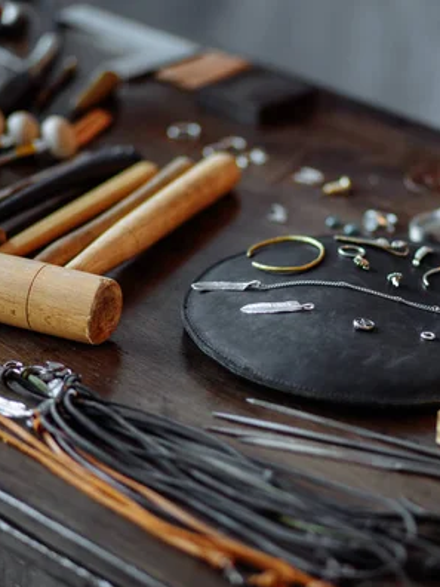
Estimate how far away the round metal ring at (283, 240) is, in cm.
118.6
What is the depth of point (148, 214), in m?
1.255
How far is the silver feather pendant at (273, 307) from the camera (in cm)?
112.3
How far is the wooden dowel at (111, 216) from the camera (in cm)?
124.8
